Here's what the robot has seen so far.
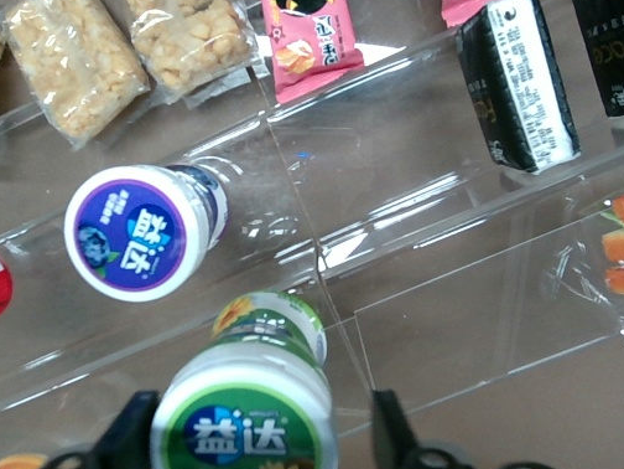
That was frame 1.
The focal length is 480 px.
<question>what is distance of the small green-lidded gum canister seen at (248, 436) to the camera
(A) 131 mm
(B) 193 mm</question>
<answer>A</answer>
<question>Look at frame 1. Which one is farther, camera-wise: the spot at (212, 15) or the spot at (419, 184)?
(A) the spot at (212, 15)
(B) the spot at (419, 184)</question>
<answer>B</answer>
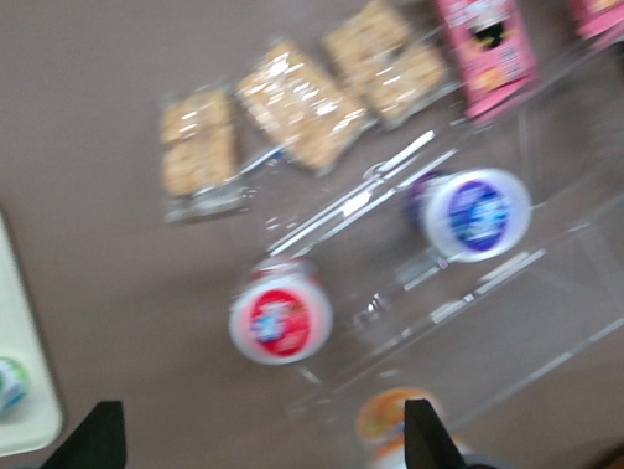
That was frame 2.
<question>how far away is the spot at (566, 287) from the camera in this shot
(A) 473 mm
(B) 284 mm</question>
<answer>A</answer>
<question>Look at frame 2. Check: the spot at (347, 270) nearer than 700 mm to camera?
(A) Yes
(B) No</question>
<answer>A</answer>
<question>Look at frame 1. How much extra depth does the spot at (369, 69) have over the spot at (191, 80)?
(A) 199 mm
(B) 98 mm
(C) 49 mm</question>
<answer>C</answer>
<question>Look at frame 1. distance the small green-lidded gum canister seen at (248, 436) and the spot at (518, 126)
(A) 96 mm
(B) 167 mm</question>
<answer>B</answer>
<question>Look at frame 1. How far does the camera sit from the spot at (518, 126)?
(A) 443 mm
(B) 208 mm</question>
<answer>B</answer>
